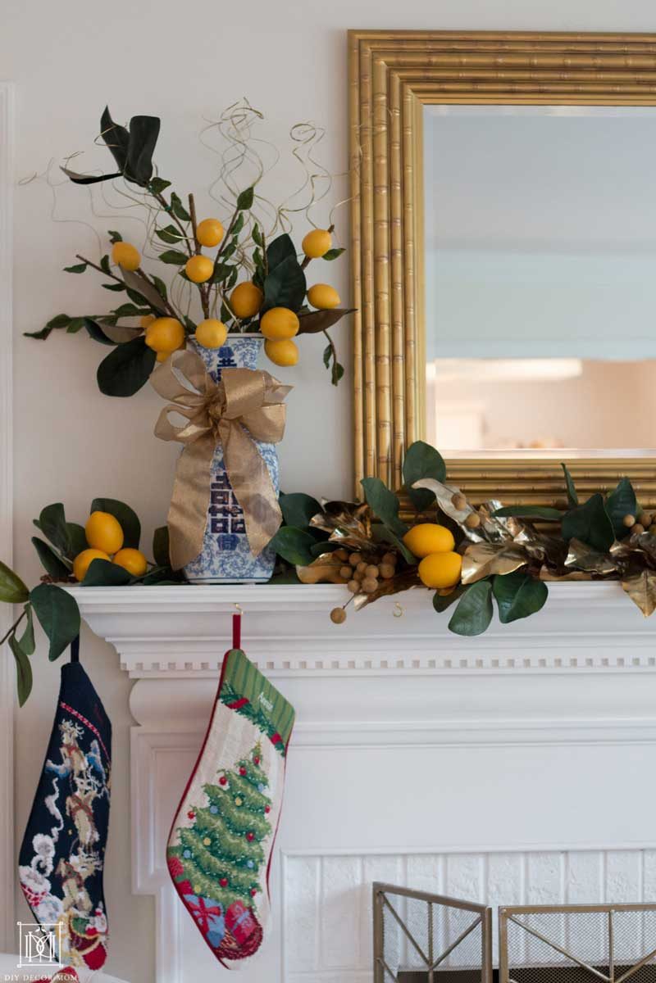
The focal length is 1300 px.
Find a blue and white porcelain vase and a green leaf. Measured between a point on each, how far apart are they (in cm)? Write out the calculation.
Blue and white porcelain vase: pixel (222, 500), depth: about 200.0 cm
Green leaf: pixel (56, 616), depth: about 194.6 cm
Difference across the image: about 29.9 cm
Depth difference = 200.0 - 194.6 = 5.4 cm
Straight-line distance = sqrt(difference across the image^2 + depth difference^2) = sqrt(29.9^2 + 5.4^2) = 30.4 cm
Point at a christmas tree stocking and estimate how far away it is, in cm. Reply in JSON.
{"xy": [232, 814], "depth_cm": 194.5}
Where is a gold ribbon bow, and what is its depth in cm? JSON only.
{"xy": [237, 438], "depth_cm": 198.9}
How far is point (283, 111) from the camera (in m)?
2.165
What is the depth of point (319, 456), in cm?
216.0
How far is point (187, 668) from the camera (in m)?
2.089
